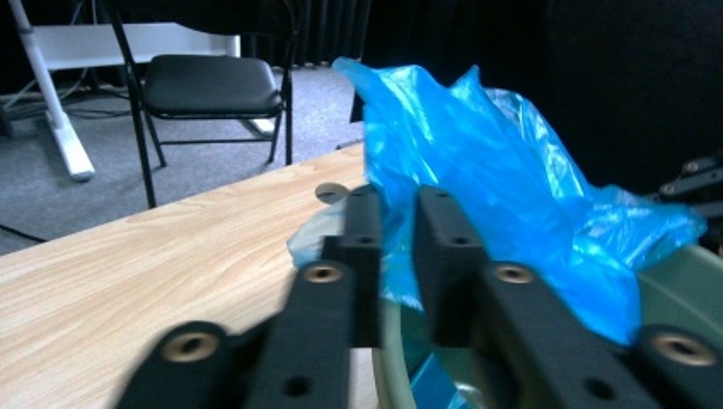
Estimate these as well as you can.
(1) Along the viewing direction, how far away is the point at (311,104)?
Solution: about 205.8 cm
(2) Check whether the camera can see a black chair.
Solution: yes
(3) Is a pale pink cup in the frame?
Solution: no
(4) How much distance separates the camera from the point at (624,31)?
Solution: about 104.6 cm
